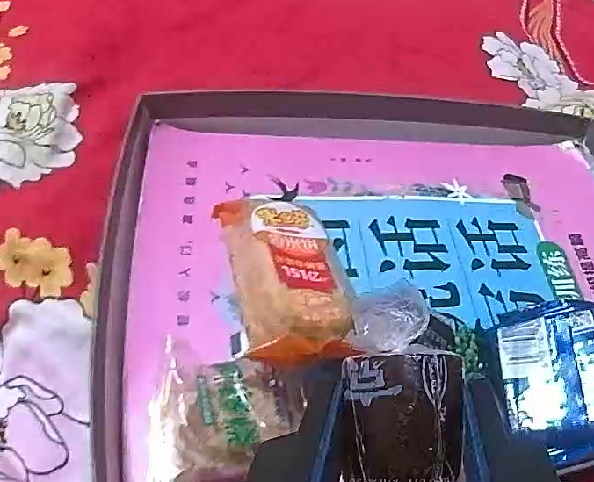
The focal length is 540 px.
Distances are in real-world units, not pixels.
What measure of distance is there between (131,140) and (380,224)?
5.51 inches

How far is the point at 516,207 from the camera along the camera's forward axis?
0.30 m

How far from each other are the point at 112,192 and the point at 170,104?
0.257 ft

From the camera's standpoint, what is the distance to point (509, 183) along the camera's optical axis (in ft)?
1.04

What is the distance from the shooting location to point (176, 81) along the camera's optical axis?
13.95 inches

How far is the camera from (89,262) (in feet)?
0.81

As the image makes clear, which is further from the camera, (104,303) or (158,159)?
(158,159)

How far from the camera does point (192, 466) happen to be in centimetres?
17.7

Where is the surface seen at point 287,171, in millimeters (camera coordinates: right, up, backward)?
(-6, 39, -305)

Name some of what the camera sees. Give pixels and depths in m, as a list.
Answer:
- red floral bedspread [207,23]: 0.410 m
- dark brown wrapped cake [402,418]: 0.104 m

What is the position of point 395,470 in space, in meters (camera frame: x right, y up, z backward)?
(0.019, -0.047, -0.103)

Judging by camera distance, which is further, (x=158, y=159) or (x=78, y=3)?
(x=78, y=3)

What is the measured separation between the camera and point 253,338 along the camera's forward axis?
198mm

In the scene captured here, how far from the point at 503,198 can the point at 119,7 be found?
33.8 centimetres

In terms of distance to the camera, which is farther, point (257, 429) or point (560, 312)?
point (560, 312)

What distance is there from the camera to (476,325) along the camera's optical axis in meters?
0.25

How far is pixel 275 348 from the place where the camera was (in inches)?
7.49
